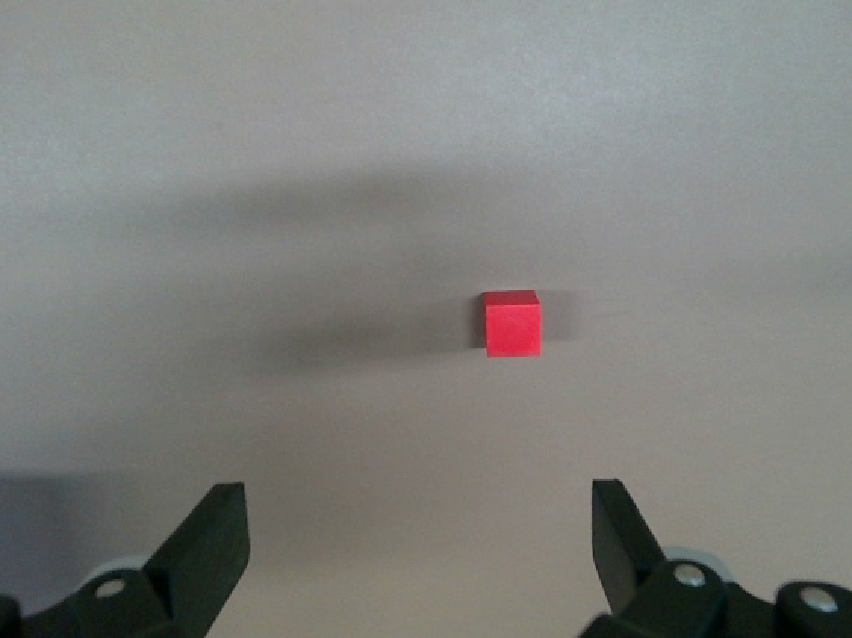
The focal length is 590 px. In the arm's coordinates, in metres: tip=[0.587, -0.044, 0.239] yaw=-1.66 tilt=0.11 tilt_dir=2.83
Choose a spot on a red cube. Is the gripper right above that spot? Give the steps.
Red cube: pixel (513, 319)
Spot straight below the gripper: (448, 283)
Error right in the picture ≈ 0.043 m
Error up in the picture ≈ -0.016 m
Picture right, in the arm's axes = (cos(yaw), sin(yaw)) = (cos(-1.66), sin(-1.66)) = (-0.089, -0.996)
Picture up, in the arm's axes = (-sin(yaw), cos(yaw)) = (0.996, -0.089)
Move = error right × picture right + error up × picture up = 0.043 × (-0.089, -0.996) + (-0.016) × (0.996, -0.089) = (-0.020, -0.041) m
Target = tip + move = (0.587, -0.044) + (-0.020, -0.041) = (0.567, -0.085) m
Distance to move = √((-0.020)² + (-0.041)²) = 0.046 m
Lined up (within 0.02 m)? 0.046 ≥ 0.02, so no
